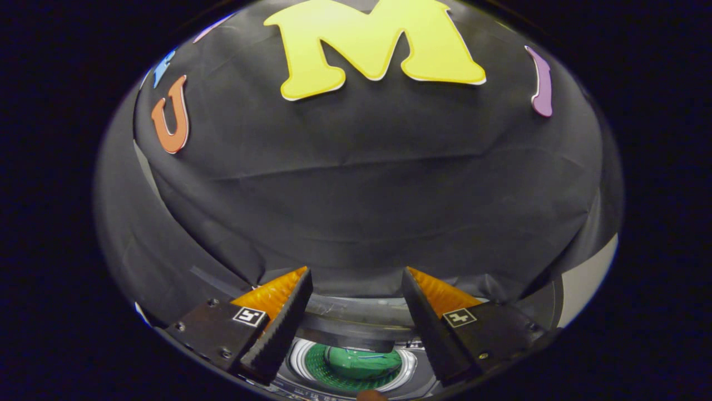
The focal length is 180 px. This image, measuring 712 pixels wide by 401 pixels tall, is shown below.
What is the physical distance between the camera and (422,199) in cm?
40.8

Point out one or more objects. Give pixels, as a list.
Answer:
- pale panel (590, 278)
- washing machine (356, 325)

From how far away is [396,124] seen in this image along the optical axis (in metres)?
0.288

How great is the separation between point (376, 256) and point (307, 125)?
52.8cm

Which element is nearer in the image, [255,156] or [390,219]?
[255,156]

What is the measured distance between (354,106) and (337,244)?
0.482 metres

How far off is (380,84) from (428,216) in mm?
373

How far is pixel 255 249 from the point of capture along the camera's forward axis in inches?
28.70

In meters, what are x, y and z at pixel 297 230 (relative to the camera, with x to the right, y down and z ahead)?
(-0.207, 0.105, 0.556)

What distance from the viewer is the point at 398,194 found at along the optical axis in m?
0.405

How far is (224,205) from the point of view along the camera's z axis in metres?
0.511

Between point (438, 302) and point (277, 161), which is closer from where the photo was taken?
point (438, 302)

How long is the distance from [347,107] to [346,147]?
9.2 cm

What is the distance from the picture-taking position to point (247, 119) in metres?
0.290

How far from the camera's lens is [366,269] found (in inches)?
27.90

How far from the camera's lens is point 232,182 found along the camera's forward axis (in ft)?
1.401

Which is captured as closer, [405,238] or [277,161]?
[277,161]

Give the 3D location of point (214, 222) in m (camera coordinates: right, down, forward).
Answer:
(-0.687, 0.108, 0.625)
